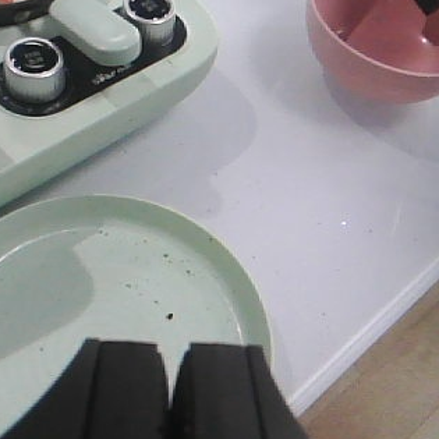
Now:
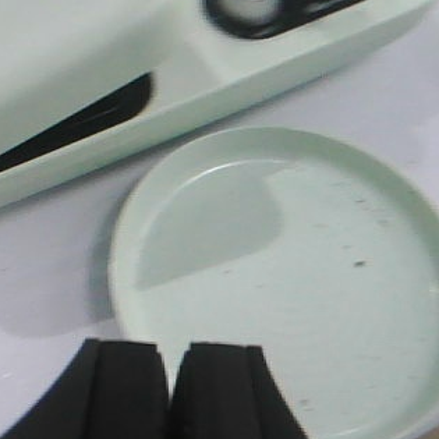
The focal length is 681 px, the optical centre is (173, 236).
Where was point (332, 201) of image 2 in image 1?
[143, 261]
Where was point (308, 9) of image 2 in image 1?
[95, 79]
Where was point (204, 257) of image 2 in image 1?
[20, 339]
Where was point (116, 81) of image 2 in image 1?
out of view
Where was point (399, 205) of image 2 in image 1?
[206, 256]
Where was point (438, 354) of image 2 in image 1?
hidden
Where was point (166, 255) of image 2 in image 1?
out of view
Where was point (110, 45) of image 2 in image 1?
out of view
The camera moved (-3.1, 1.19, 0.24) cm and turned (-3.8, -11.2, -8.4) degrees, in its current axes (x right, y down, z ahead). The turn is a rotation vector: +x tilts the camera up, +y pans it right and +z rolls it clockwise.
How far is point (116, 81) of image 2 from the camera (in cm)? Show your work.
Match in image 1: out of view, so can't triangulate
Depth by eye ≈ 31.2 cm
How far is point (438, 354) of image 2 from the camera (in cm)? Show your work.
Match in image 1: hidden, so can't triangulate
Depth by eye ≈ 35.2 cm
